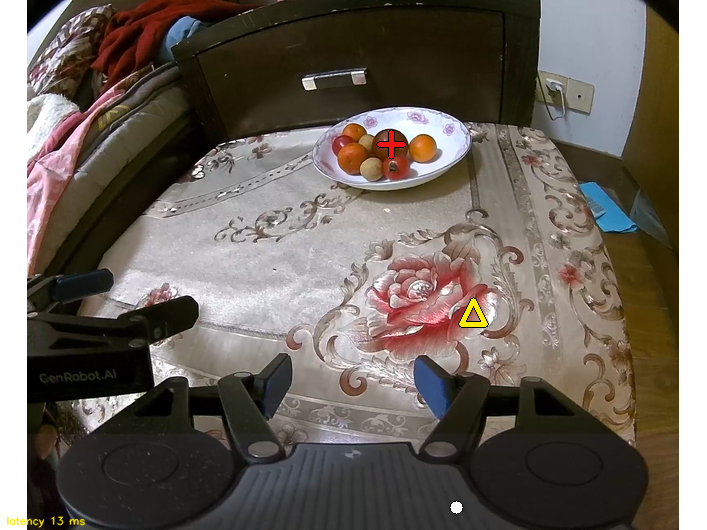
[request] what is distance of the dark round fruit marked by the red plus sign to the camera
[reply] It's roughly 29.6cm from the lens.
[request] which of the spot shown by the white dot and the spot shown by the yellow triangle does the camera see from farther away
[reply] The spot shown by the yellow triangle is more distant.
